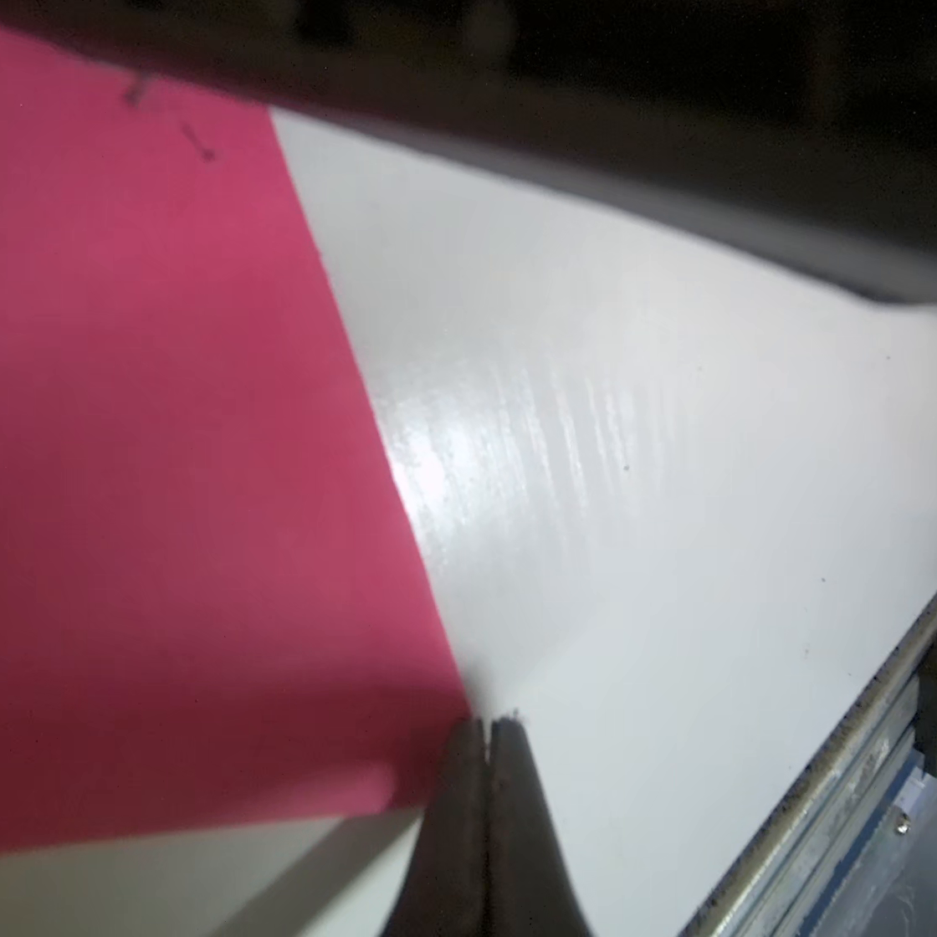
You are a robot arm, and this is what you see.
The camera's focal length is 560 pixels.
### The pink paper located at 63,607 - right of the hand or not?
No.

